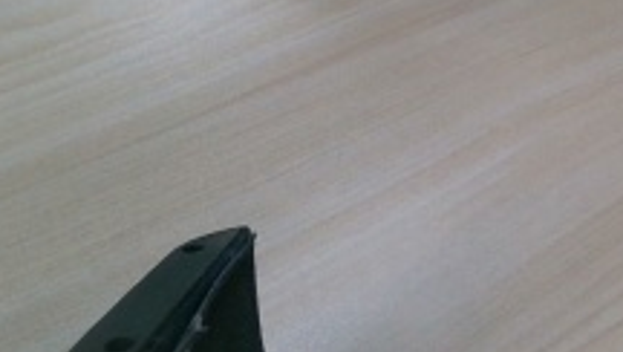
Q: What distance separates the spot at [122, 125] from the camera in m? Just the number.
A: 0.175
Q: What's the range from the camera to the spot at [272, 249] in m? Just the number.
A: 0.157
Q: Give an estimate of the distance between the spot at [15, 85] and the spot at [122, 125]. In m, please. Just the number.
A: 0.030
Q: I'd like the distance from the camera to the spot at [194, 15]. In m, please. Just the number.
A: 0.199
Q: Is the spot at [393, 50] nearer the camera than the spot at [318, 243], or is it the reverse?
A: spot at [318, 243]
